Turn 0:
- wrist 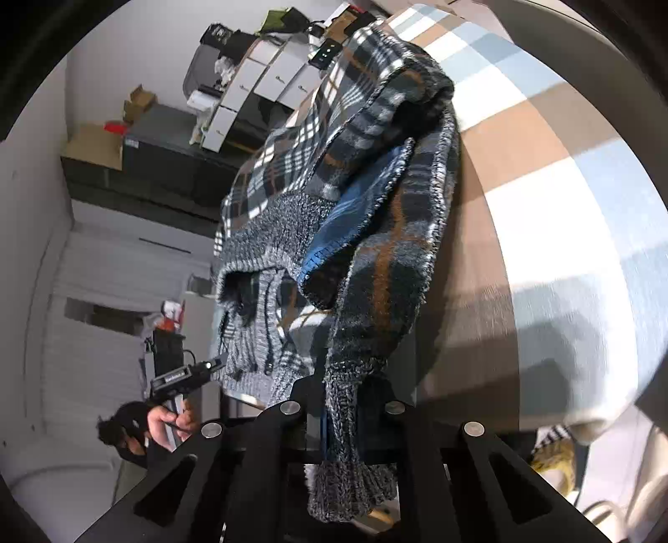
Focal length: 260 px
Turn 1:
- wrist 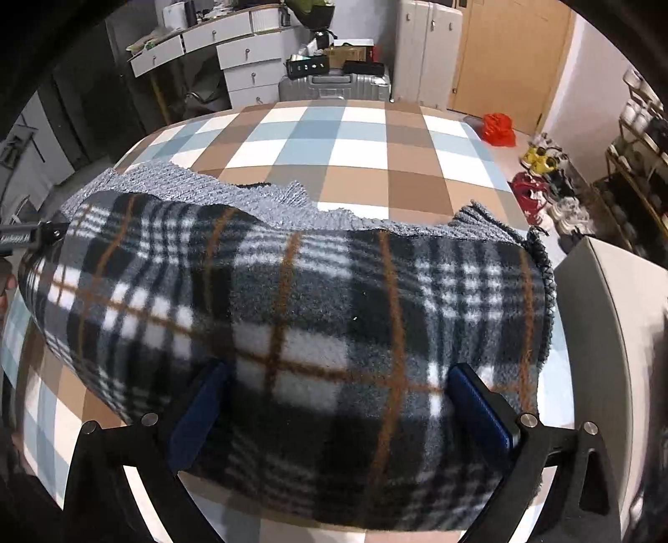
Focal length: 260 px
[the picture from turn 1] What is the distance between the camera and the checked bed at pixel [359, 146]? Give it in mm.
About 268 millimeters
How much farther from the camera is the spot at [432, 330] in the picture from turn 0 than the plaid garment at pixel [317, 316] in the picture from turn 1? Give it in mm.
40 millimeters
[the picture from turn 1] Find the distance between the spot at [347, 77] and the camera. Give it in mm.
About 705 millimeters
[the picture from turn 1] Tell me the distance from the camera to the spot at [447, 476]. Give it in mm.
About 86 millimeters
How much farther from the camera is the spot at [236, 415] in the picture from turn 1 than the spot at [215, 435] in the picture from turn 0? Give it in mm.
38 millimeters
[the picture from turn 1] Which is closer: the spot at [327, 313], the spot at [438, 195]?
The spot at [327, 313]
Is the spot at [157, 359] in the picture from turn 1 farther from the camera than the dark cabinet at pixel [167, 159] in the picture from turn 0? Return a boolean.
False
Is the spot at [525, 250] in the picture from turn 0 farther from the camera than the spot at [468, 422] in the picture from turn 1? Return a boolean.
True
